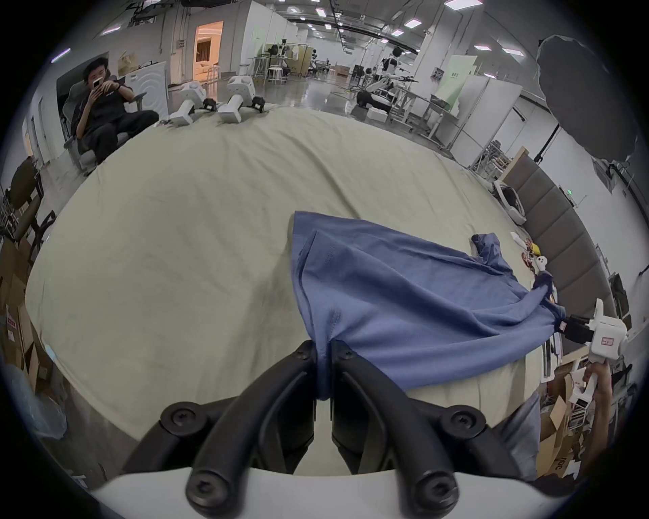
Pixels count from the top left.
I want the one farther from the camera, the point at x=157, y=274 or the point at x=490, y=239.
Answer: point at x=490, y=239
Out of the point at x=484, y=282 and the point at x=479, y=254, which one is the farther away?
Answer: point at x=479, y=254
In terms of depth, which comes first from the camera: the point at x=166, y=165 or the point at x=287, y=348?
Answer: point at x=287, y=348
